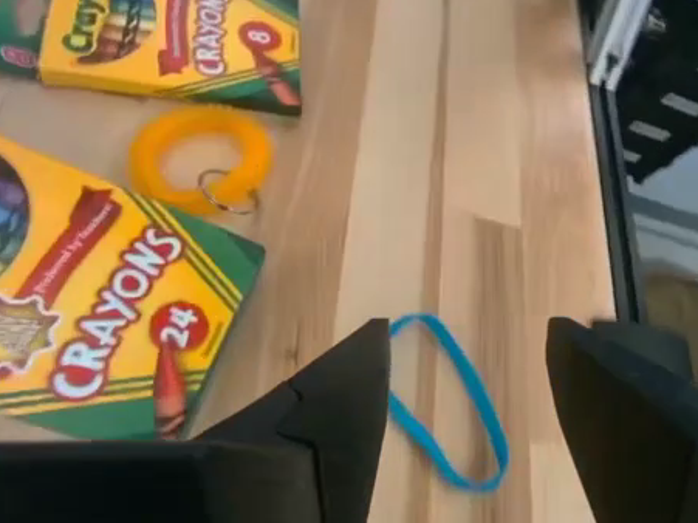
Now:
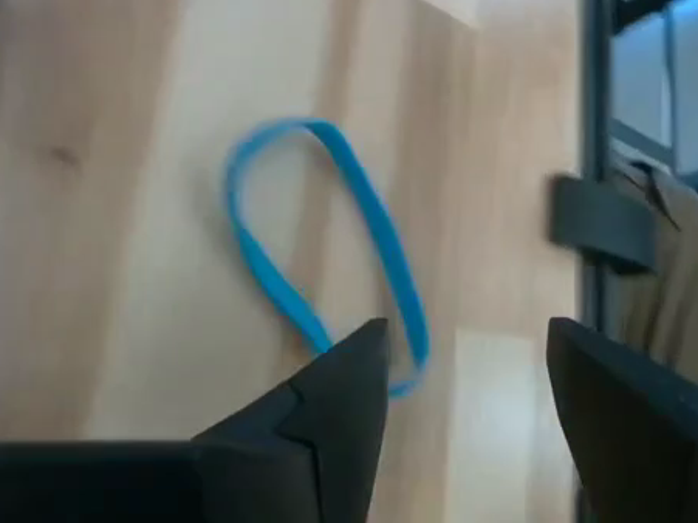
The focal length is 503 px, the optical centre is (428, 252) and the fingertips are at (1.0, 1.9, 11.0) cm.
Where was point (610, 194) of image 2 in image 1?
[645, 328]
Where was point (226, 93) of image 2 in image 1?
[371, 306]
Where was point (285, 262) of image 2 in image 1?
[412, 406]
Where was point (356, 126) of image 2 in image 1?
[448, 312]
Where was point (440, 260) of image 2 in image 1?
[511, 390]
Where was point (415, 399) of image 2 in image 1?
[503, 491]
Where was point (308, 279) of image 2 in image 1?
[426, 416]
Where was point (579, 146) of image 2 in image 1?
[612, 293]
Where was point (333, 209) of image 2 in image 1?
[438, 369]
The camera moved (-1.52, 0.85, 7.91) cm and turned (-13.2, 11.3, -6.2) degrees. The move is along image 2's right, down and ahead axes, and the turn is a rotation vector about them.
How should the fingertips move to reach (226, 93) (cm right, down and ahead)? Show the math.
In image 1: (371, 306)
Lens distortion: small
Without the rotation = (371, 306) rotated by (13.2, -11.3, 6.2) degrees = (267, 177)
Disparity in y = 177 − 93 = 84 px
Pixels from centre = 177 − 252 = -75 px
Depth = (focal length × move down − pixels from centre × move ahead) / disparity = (503 × 0.85 − (-75) × 7.91) / 84 = (427.55 − (-593.25)) / 84 = 1020.8 / 84 = 12.2 cm
Right of the camera = (x − centre x) × depth / focal length = (226 − 428) × 12.2 / 503 = -4.9 cm
Down from the camera = (y − centre y) × depth / focal length = (93 − 252) × 12.2 / 503 = -3.9 cm
From the fingertips = (right, down, depth) − fingertips = (-4.9, -3.9, 12.2) − (1.0, 1.9, 11.0) = (-5.9, -5.8, 1.2) cm
Is that point where the fingertips would close? no
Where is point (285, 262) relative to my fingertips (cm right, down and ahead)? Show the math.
In image 1: (412, 406)
Lens distortion: small
Without the rotation = (412, 406) rotated by (13.2, -11.3, 6.2) degrees = (303, 280)
Disparity in x = 303 − 285 = 18 px
Pixels from centre = 303 − 428 = -125 px
Depth = (focal length × move right − pixels from centre × move ahead) / disparity = (503 × (-1.52) − (-125) × 7.91) / 18 = (-764.56 − (-988.75)) / 18 = 224.19 / 18 = 12.5 cm
Right of the camera = (x − centre x) × depth / focal length = (285 − 428) × 12.5 / 503 = -3.6 cm
Down from the camera = (y − centre y) × depth / focal length = (262 − 252) × 12.5 / 503 = 0.2 cm
From the fingertips = (right, down, depth) − fingertips = (-3.6, 0.2, 12.5) − (1.0, 1.9, 11.0) = (-4.6, -1.7, 1.5) cm
Is that point where the fingertips would close? no
